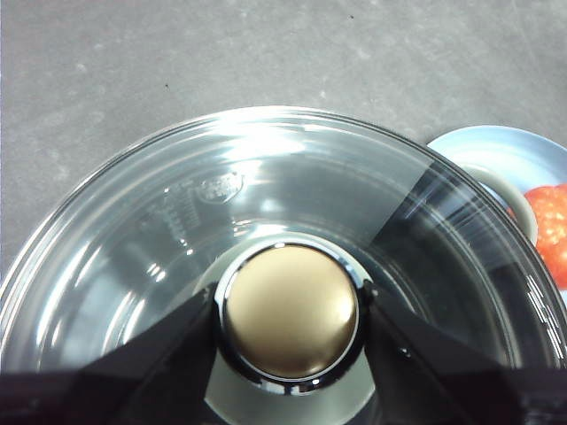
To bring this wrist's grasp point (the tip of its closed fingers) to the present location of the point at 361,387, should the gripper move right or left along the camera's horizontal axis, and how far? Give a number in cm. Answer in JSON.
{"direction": "right", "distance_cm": 2.4}

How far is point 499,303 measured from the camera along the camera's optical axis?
7.87 inches

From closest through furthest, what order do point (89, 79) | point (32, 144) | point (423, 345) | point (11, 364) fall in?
point (423, 345) < point (11, 364) < point (32, 144) < point (89, 79)

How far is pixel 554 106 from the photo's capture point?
1.405 feet

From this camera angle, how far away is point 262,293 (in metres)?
0.117

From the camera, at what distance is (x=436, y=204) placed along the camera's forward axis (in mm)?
220

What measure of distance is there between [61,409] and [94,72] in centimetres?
43.0

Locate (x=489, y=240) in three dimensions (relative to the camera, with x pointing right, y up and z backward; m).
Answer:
(0.102, -0.014, -0.206)

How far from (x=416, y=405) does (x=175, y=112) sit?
0.365 m

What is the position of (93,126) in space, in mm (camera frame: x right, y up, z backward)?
(-185, 82, -380)

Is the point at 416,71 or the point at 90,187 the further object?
the point at 416,71

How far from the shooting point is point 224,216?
0.790 feet

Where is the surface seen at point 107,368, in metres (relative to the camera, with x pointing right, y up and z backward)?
(-0.036, -0.031, -0.079)

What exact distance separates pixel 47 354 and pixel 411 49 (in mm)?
447

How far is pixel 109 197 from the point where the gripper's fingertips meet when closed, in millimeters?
117

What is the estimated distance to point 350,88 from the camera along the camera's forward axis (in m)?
0.423

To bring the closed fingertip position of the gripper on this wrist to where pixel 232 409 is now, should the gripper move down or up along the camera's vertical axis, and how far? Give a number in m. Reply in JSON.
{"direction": "down", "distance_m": 0.036}

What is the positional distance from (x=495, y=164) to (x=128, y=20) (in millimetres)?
412

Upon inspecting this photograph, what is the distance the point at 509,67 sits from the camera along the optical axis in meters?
0.454

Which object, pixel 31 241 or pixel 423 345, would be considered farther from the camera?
pixel 31 241

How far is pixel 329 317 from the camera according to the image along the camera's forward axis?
115mm

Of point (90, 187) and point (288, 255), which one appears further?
point (90, 187)

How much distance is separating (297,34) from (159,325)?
42.6cm

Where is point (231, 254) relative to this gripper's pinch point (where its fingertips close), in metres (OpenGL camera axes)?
(-0.021, 0.012, -0.012)

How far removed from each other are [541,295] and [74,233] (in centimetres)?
22.2

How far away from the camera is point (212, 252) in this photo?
24.8 cm

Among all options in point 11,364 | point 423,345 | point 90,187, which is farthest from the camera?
point 90,187
